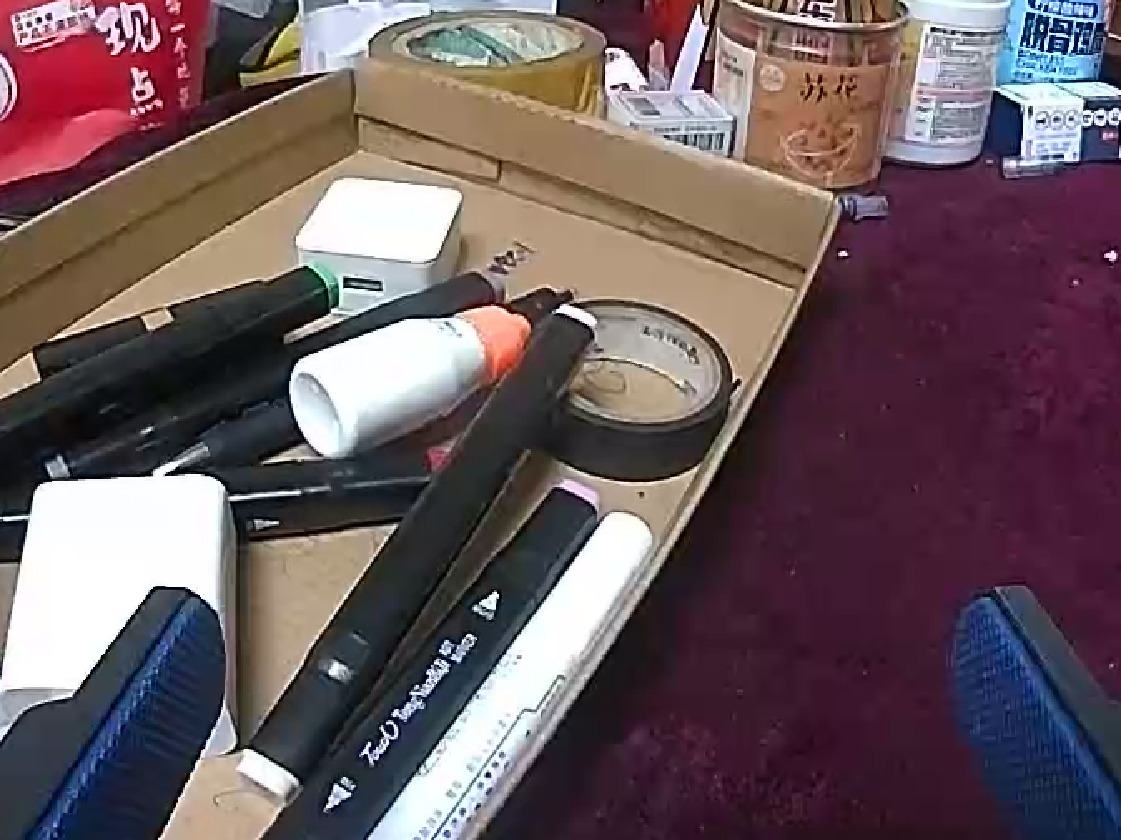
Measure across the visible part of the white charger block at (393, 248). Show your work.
Physical span ≈ 5.0 cm
Endpoints: (296, 243), (457, 252)
Span in pixels = √((457 - 296)² + (252 - 243)²) = 161 px
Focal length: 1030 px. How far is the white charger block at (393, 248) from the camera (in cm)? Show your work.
Depth = focal length · physical span / span in pixels = 1030 · 5.0 / 161 = 32.0 cm
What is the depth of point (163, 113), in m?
0.84
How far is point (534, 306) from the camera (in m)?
0.31
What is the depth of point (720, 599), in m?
0.24
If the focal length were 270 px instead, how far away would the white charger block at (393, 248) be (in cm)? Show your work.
Depth = focal length · physical span / span in pixels = 270 · 5.0 / 161 = 8.4 cm
